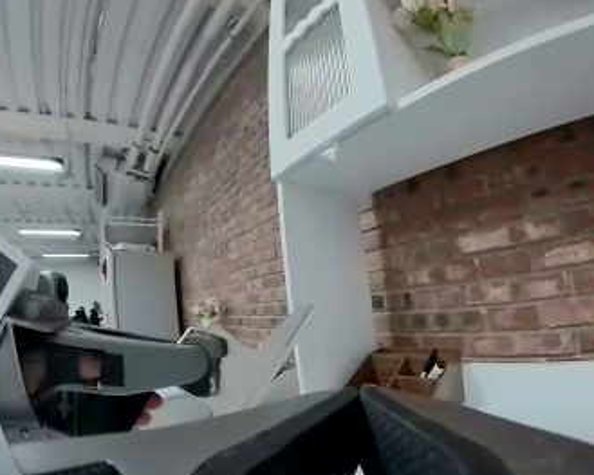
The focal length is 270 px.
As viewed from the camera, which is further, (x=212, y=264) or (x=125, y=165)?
(x=125, y=165)

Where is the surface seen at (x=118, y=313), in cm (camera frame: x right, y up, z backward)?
(-147.1, -58.5, -207.0)

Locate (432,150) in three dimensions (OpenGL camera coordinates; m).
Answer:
(0.251, 0.170, -0.464)

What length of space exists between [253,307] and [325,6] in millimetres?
1199

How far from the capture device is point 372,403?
0.088 meters

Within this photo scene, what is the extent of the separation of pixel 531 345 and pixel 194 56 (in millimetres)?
2204

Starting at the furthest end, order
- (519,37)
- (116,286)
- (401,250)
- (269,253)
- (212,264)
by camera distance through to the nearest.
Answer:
(116,286) > (212,264) > (269,253) > (401,250) > (519,37)

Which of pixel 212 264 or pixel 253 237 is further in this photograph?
pixel 212 264

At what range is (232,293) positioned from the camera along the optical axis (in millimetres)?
1524

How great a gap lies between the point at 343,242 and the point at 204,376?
1.653 ft

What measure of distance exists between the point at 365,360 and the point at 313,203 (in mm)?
368

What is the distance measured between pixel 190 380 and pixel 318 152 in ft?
1.326

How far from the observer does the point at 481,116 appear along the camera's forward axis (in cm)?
34.5

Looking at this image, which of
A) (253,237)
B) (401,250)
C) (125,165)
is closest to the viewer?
(401,250)

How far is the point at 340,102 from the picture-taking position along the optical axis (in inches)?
16.45

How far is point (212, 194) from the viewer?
6.072 feet

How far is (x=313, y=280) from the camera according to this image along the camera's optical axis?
1.859 feet

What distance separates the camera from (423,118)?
36.5 cm

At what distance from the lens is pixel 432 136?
0.414 metres

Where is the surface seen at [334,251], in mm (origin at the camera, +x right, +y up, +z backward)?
(86, -33, -621)

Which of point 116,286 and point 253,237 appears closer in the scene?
point 253,237

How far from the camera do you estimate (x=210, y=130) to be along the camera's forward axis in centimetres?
201.4

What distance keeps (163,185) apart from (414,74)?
3.550 m
